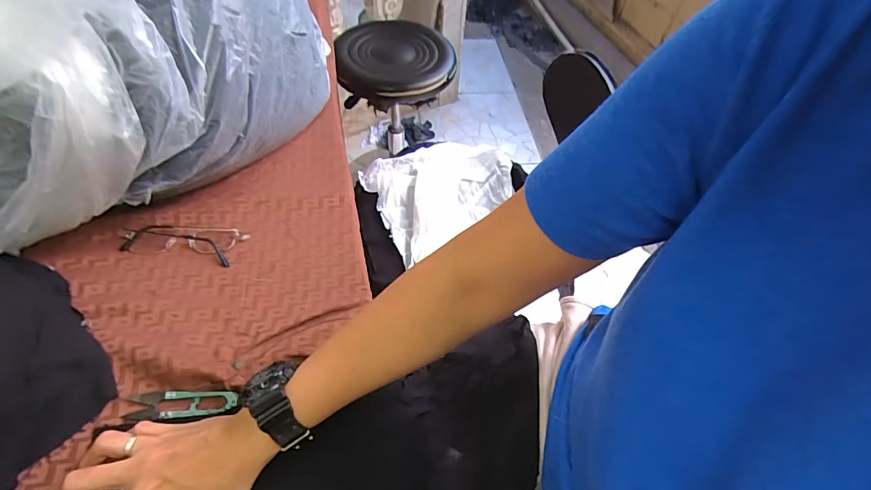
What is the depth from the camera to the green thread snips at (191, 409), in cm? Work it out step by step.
Edges: (127, 401), (240, 396)
True size parallel to the image plane ≈ 10.6 cm
Size in the image = sqrt((240 - 127)^2 + (401 - 396)^2) = 113 px
Focal length ≈ 420 px
Distance = focal length * true size / size in the image = 420 * 10.6 / 113 = 39.4 cm
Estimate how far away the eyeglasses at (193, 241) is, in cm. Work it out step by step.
Edges: (124, 229), (246, 241)
True size parallel to the image plane ≈ 14.6 cm
Size in the image = sqrt((246 - 124)^2 + (241 - 229)^2) = 123 px
Distance = focal length * true size / size in the image = 420 * 14.6 / 123 = 49.9 cm
